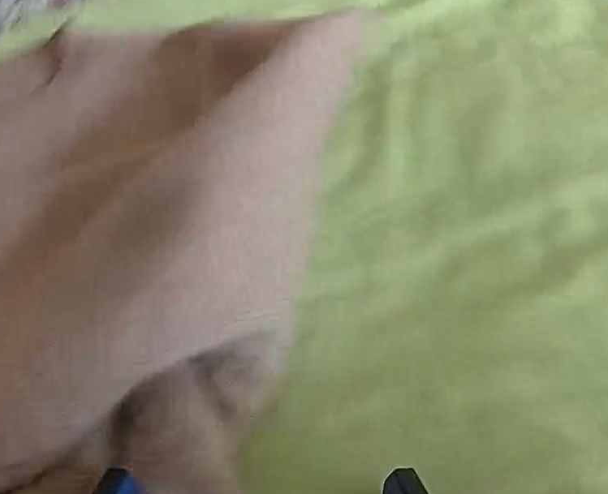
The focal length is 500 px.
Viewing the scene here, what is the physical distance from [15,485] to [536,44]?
0.30 meters

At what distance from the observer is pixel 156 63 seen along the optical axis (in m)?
0.23

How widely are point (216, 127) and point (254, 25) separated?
9.8cm

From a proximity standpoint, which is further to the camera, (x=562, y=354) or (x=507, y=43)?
(x=507, y=43)

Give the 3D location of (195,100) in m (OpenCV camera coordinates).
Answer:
(-0.045, -0.064, 0.205)

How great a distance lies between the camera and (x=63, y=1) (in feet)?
1.05

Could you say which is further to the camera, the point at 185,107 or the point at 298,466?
the point at 185,107

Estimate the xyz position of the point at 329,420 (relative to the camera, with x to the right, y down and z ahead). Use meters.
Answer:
(0.007, 0.047, 0.131)

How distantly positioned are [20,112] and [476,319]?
0.23 meters

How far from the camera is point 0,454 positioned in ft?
0.36

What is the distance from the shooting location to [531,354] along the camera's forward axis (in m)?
0.13

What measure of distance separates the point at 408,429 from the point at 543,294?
0.199 feet

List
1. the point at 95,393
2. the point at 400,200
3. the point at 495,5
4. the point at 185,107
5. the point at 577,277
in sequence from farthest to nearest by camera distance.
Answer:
the point at 495,5 > the point at 185,107 > the point at 400,200 > the point at 577,277 > the point at 95,393

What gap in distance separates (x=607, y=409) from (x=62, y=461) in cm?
15.0

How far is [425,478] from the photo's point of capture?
11.3 cm

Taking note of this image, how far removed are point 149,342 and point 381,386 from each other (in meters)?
0.07

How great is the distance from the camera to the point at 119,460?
11.3 cm

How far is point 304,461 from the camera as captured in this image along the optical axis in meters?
0.12

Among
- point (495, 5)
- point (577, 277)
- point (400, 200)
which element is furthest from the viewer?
point (495, 5)

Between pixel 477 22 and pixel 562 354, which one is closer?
pixel 562 354

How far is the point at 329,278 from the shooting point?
16.7 cm

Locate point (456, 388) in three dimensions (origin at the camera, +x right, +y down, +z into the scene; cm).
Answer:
(4.2, 3.7, 12.8)

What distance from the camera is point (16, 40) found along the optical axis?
0.32 m
